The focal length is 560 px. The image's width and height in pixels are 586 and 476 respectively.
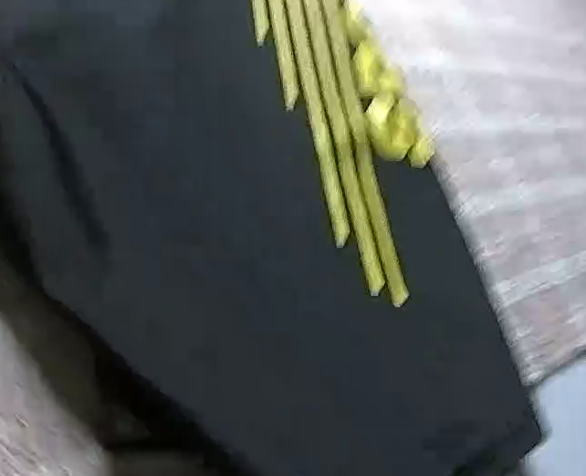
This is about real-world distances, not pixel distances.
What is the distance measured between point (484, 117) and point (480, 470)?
0.526ft

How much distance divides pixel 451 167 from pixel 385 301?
84 millimetres

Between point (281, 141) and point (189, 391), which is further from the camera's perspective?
point (281, 141)

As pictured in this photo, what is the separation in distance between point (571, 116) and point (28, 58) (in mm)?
272

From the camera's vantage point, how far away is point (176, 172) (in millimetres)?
144

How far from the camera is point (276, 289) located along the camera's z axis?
141 mm

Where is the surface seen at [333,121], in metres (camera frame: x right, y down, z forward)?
(0.012, -0.037, 0.173)

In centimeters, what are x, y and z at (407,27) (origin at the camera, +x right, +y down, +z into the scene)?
(5.0, -10.0, 24.7)

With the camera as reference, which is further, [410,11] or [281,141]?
[410,11]

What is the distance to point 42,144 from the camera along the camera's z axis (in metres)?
0.130

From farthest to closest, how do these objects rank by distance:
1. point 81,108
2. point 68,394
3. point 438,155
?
point 438,155 > point 81,108 > point 68,394

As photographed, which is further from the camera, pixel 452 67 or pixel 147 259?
pixel 452 67

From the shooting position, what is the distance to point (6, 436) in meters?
0.107

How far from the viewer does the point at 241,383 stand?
0.412ft

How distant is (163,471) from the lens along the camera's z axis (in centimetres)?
11.7

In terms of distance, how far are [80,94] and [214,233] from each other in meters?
0.054

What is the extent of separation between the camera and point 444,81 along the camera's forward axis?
0.239 meters

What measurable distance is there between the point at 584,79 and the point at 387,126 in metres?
0.225

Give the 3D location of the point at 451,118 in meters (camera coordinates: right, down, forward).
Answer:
(0.065, -0.053, 0.228)

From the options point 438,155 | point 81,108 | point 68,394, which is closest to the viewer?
point 68,394

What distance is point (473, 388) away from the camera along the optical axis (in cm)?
15.3

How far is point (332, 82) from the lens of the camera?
0.590 feet

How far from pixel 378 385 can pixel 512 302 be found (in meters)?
0.083
